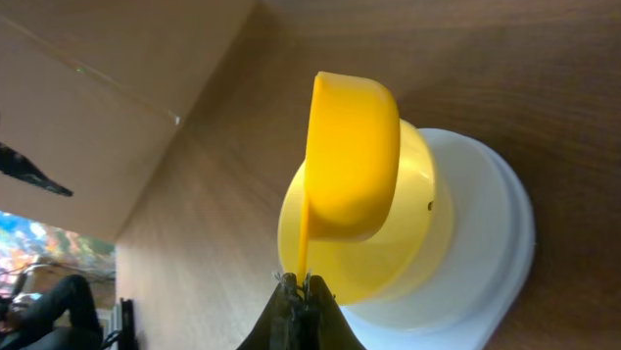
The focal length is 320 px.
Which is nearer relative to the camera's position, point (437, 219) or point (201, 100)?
point (437, 219)

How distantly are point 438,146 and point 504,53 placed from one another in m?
0.115

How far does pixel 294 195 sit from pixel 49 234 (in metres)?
2.787

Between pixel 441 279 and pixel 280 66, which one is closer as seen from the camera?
pixel 441 279

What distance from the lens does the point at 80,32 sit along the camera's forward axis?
726 mm

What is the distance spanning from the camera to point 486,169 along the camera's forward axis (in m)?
0.187

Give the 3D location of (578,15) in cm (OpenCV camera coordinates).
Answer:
(19.2, -11.4, 22.8)

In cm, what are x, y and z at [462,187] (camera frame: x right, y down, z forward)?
(9.1, 0.8, 19.0)

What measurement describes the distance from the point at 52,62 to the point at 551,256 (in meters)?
0.959

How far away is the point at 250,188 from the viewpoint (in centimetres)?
46.0

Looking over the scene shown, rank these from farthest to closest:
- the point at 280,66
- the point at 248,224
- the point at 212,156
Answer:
1. the point at 212,156
2. the point at 280,66
3. the point at 248,224

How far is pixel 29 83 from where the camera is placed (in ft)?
2.334

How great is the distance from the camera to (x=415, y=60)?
0.327 meters

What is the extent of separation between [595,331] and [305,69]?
442 mm

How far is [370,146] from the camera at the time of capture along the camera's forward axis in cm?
11.4

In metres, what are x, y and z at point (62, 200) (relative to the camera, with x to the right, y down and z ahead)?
(-0.639, 0.066, 0.803)

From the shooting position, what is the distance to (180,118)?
2.868ft

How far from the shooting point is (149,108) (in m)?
0.833

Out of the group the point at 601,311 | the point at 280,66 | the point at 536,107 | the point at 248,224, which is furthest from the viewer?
the point at 280,66

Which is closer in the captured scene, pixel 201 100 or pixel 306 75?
pixel 306 75

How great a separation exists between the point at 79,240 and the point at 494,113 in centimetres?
286.0

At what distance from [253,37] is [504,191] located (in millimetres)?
717

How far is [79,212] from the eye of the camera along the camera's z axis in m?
0.830
